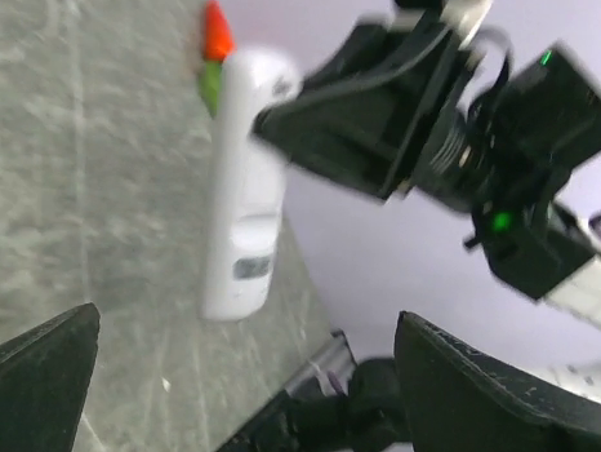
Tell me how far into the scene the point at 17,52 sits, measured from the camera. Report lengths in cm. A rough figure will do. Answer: 38 cm
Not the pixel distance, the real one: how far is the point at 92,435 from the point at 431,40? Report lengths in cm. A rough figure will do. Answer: 31 cm
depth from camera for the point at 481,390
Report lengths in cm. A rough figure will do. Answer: 9 cm
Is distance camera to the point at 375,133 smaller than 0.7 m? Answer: yes
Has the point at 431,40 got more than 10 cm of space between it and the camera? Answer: yes
